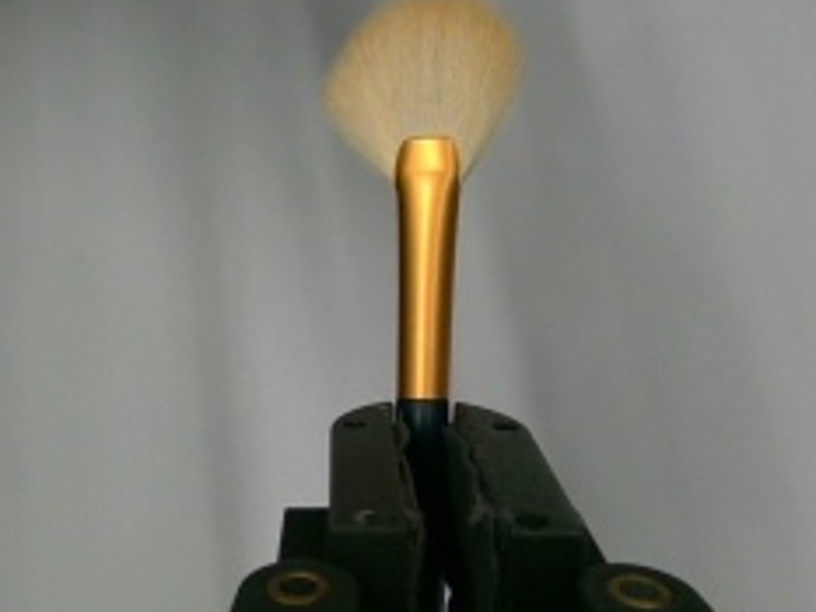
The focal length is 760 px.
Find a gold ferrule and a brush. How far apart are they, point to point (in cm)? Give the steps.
Gold ferrule: at (425, 173), depth ≈ 8.2 cm
Brush: at (422, 85), depth ≈ 8.1 cm
Gap across the image ≈ 0.9 cm
Depth gap = 8.2 − 8.1 = 0.1 cm
Straight-line distance = √(gap across the image² + depth gap²) = √(0.9² + 0.1²) = 0.9 cm
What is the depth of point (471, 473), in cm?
8.1
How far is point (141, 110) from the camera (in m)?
0.242
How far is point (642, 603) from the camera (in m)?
0.066
